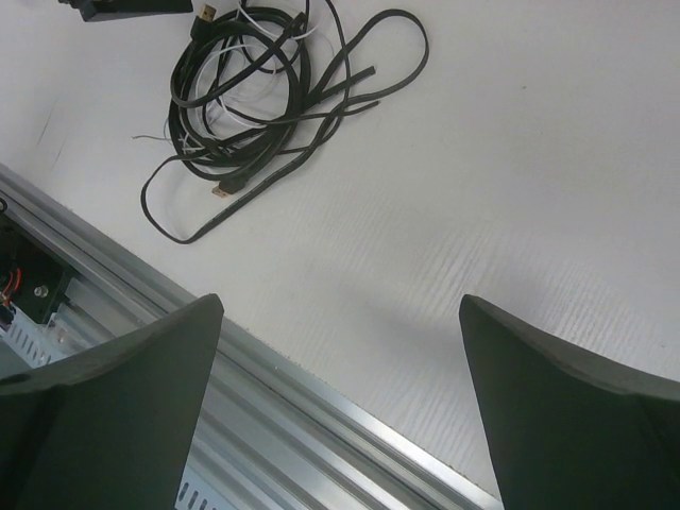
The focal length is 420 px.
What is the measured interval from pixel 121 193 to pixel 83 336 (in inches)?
5.86

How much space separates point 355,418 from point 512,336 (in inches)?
9.03

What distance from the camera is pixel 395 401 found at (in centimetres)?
29.9

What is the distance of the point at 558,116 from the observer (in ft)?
0.917

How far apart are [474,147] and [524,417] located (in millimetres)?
238

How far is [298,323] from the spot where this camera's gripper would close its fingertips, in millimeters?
190

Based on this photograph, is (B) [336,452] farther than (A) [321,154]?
No

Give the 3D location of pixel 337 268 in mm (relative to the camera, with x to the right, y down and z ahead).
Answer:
(-3, 6, 326)

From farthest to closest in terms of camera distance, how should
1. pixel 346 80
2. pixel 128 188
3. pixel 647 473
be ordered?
pixel 128 188 → pixel 346 80 → pixel 647 473

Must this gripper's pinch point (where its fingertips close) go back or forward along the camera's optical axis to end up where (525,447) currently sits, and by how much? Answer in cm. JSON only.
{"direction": "back", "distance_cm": 5.2}

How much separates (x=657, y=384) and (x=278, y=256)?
0.966 feet

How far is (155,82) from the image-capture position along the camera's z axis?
418mm

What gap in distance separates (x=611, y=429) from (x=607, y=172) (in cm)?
25.1

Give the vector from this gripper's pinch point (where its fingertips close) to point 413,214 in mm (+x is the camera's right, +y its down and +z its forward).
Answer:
(55, -52, 159)

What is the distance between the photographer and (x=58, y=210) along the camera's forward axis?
451mm

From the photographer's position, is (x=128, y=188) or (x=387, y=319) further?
(x=128, y=188)

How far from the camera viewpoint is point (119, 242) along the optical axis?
41.3cm

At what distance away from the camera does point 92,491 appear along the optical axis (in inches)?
3.03

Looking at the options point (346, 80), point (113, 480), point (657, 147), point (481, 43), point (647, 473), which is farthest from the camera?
point (346, 80)

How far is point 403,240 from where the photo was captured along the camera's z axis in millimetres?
309

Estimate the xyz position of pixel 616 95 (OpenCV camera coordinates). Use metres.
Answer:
(0.180, -0.108, 0.268)

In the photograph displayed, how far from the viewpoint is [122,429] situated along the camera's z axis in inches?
3.36

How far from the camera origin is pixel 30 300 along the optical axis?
43.5 centimetres

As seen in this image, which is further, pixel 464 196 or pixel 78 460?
pixel 464 196

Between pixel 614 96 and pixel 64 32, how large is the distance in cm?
56.9

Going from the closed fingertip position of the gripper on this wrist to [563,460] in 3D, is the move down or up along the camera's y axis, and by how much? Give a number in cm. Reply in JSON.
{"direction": "down", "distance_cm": 2.2}

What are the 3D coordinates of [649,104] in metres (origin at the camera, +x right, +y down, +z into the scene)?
(0.196, -0.099, 0.261)
